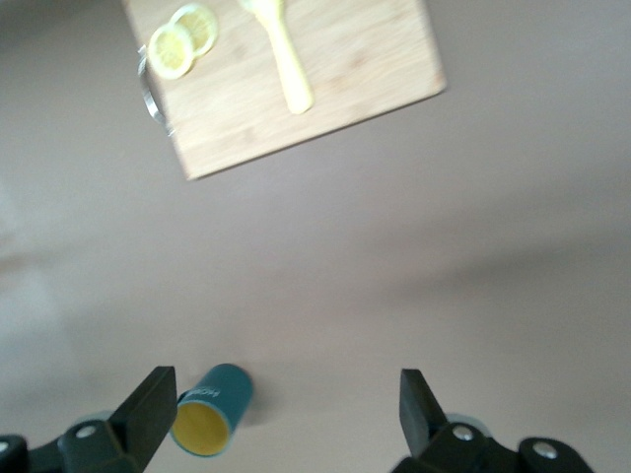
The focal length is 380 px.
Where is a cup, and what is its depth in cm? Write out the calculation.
Location: (211, 409)
Opposite edges: (182, 394), (238, 421)
Size in the image = sqrt((238 - 182)^2 + (421 - 394)^2) = 62 px
Physical size: about 8.3 cm
Distance = focal length * physical size / size in the image = 380 * 8.3 / 62 = 50.9 cm
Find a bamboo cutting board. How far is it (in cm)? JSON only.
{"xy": [367, 51], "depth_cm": 43.8}
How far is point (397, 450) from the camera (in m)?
0.54
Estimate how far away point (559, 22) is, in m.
0.41
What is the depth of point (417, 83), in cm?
43.7
